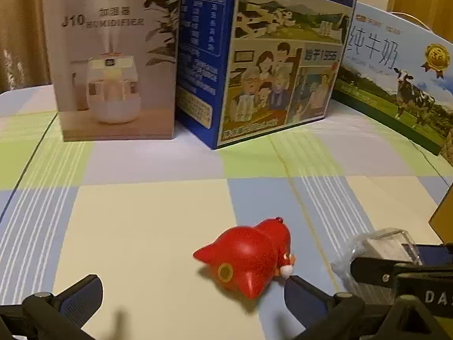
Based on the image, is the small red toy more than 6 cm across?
no
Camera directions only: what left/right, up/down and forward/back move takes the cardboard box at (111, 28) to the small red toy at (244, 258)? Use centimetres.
right 10.9, down 20.0, back 5.3
